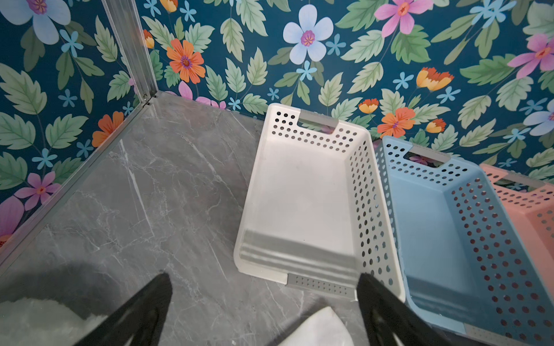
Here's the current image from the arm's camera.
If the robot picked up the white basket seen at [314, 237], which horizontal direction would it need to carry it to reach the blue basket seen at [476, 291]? right
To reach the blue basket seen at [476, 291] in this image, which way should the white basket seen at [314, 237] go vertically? down
